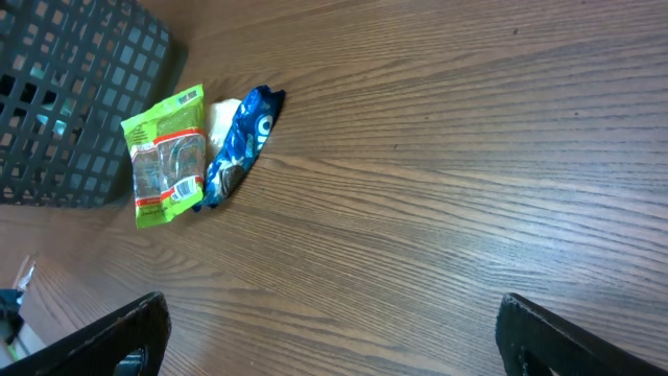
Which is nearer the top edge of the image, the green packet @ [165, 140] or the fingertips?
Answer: the green packet @ [165, 140]
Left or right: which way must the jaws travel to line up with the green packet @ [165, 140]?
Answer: left
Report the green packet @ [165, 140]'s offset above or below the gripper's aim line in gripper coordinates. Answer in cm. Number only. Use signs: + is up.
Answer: -6.3
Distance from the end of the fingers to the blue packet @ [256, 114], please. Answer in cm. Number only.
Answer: 37.2
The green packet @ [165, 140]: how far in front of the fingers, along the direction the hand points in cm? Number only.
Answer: 37.3
